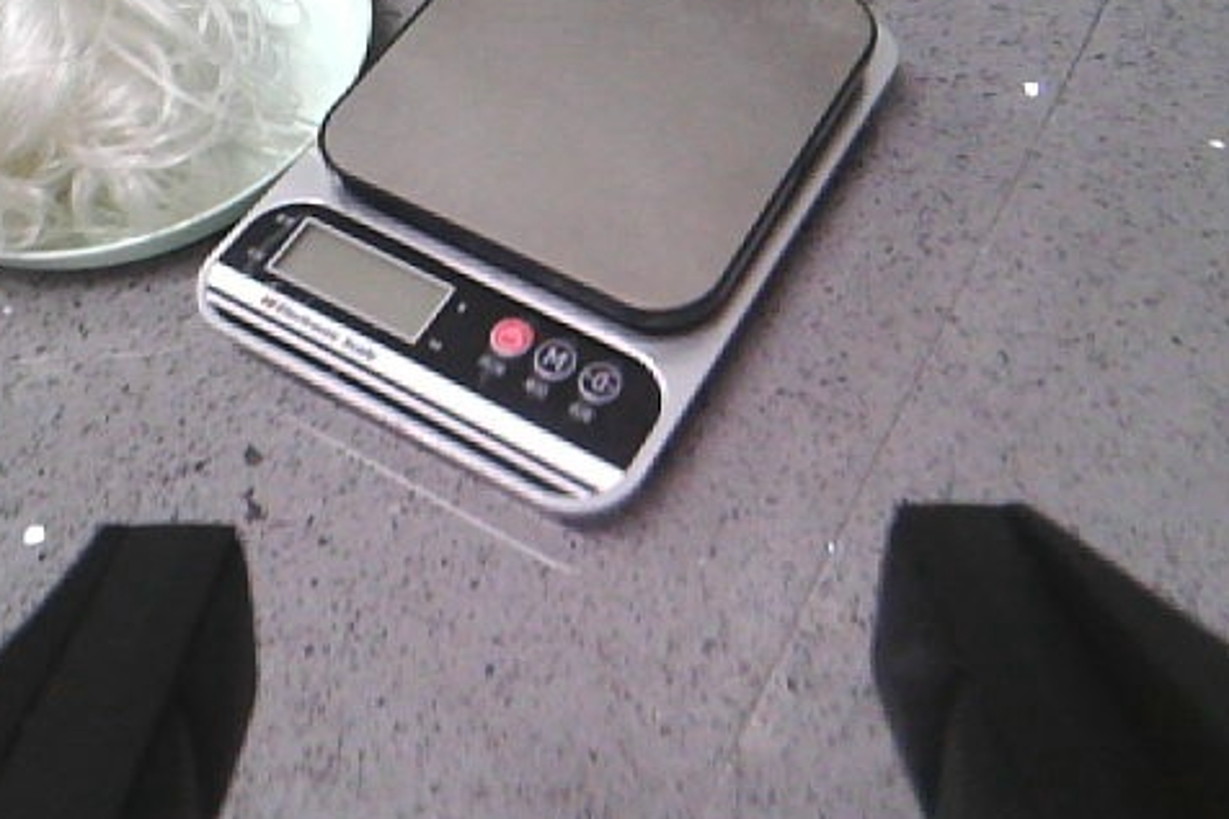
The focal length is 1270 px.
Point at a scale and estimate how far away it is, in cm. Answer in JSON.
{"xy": [522, 241], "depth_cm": 36.6}
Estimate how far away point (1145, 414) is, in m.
0.364
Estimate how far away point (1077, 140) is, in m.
0.423
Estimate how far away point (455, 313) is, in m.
0.368
